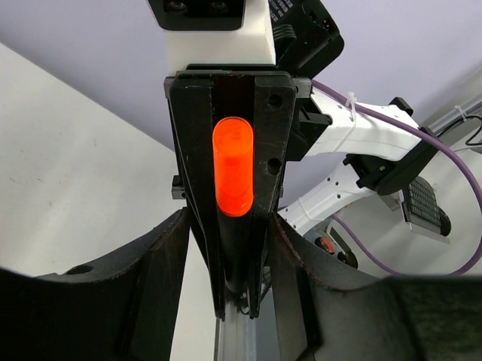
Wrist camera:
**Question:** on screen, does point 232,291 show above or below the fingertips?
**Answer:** below

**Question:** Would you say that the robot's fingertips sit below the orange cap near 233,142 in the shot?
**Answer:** yes

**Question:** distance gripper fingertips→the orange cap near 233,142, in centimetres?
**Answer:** 5.2 centimeters

